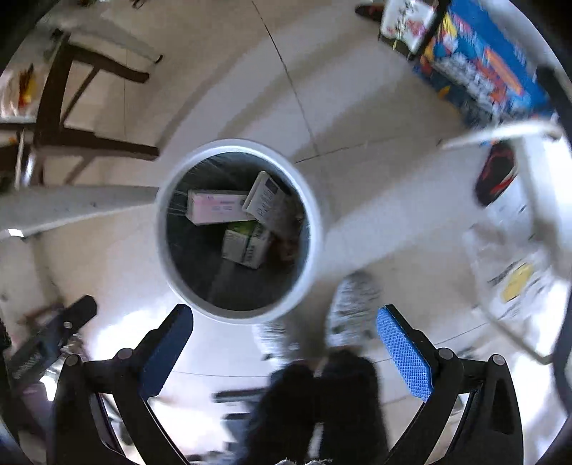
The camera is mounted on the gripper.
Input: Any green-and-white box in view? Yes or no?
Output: Yes.
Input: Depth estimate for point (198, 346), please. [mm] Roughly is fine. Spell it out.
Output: Six hundred seventy-six millimetres.
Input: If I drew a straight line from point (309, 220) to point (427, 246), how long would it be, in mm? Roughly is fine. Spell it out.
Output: Three hundred ninety-nine millimetres.
